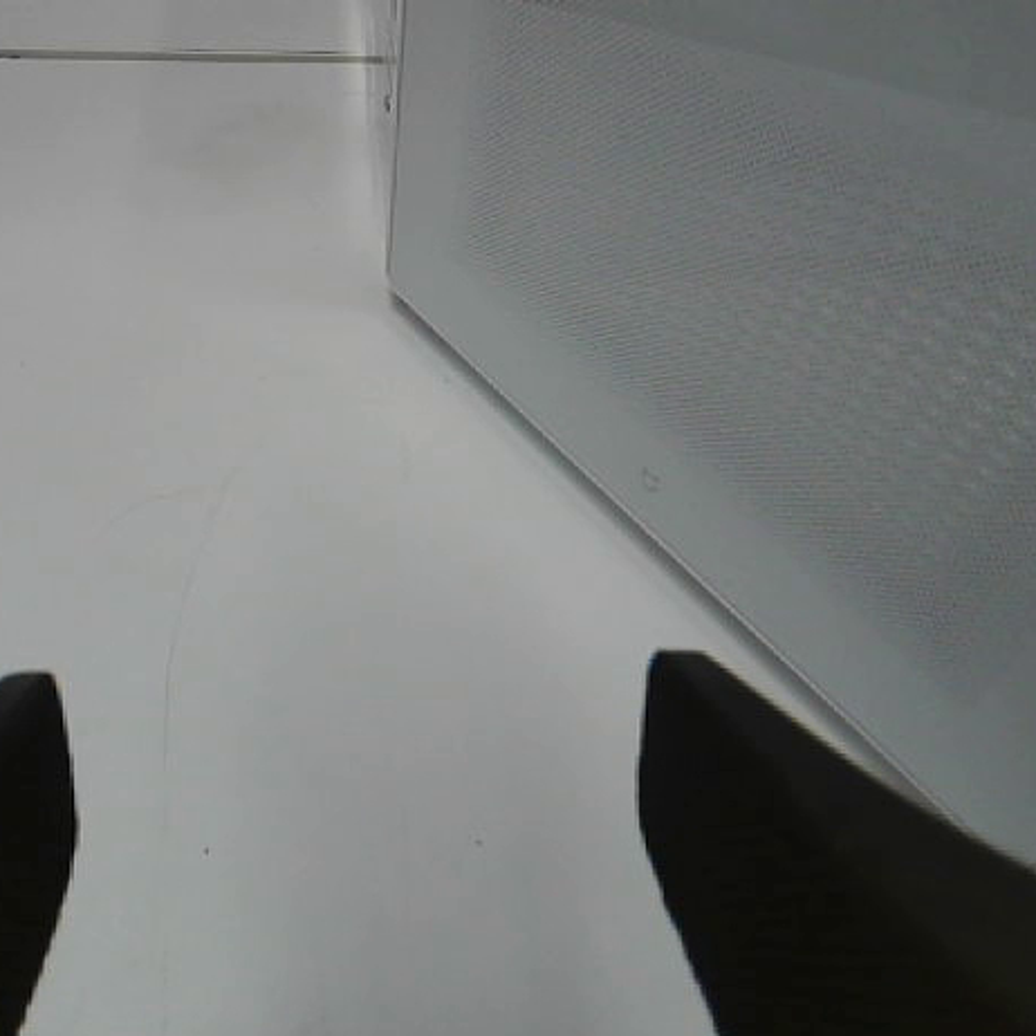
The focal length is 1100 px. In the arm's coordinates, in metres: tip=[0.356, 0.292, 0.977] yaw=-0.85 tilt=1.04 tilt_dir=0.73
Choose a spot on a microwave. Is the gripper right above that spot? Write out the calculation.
Microwave: pixel (765, 339)
Spot straight below the gripper: below the picture
Gap right in the picture ≈ 0.130 m
Gap up in the picture ≈ 0.207 m
Picture right, in the arm's axes = (cos(yaw), sin(yaw)) = (cos(-0.85), sin(-0.85)) = (0.660, -0.751)
Picture up, in the arm's axes = (-sin(yaw), cos(yaw)) = (0.751, 0.660)
Move = gap right × picture right + gap up × picture up = 0.130 × (0.660, -0.751) + 0.207 × (0.751, 0.660) = (0.241, 0.039) m
New position = tip + move = (0.356, 0.292) + (0.241, 0.039) = (0.597, 0.331) m
Length of the move = √(0.241² + 0.039²) = 0.244 m
Lined up (within 0.02 m)? 0.244 ≥ 0.02, so no
